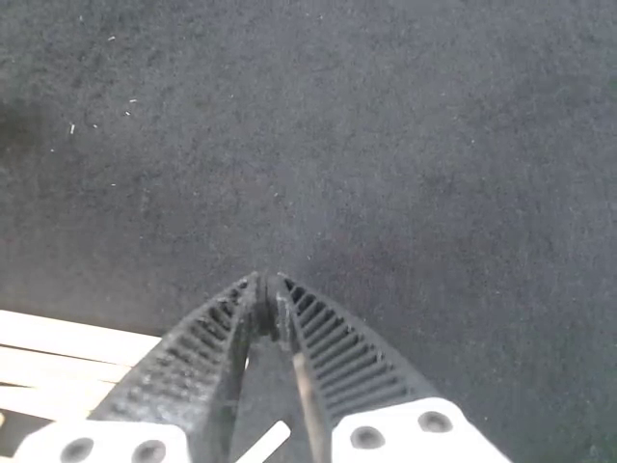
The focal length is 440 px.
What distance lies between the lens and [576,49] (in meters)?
0.181

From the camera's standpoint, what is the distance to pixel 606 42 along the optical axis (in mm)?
182

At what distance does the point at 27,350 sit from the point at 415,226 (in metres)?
0.149

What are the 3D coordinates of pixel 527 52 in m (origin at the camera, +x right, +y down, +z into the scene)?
(0.093, -0.071, 0.181)

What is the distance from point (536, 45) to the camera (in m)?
0.181

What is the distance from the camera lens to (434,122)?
175 mm

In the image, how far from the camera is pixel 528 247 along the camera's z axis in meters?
0.166

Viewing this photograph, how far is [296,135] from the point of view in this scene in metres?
0.174

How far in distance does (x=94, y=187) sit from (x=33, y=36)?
0.072m

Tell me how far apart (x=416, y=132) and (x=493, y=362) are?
0.297ft

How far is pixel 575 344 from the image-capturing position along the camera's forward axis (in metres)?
0.159

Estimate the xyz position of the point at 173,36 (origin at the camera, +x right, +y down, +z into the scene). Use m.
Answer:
(-0.054, -0.078, 0.181)

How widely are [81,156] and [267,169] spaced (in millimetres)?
73

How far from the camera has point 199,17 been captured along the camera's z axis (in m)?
0.183

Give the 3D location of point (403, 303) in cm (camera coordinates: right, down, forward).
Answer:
(3.7, 2.9, 16.2)

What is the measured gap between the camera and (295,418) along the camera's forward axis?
0.486 ft

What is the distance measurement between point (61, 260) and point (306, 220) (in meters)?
0.093

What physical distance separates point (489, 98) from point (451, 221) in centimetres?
5.3
